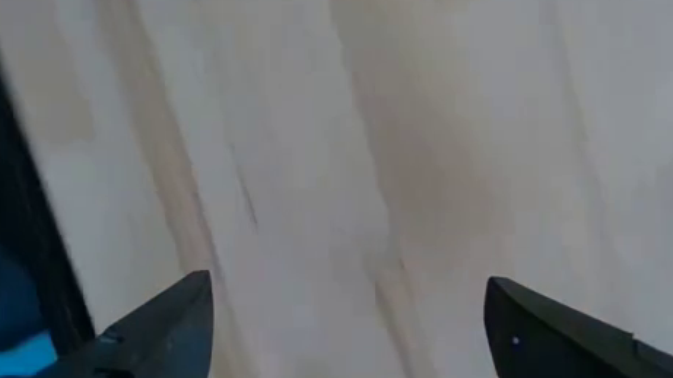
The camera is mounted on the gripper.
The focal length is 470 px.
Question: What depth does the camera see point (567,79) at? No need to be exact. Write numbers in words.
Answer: two hundred eighteen millimetres

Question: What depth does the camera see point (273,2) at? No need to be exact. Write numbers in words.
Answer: two hundred forty-four millimetres

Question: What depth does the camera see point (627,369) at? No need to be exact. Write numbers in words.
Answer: sixty-nine millimetres

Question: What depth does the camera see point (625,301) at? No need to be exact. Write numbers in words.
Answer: two hundred twenty-one millimetres

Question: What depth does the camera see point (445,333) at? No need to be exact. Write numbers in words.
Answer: two hundred forty-one millimetres

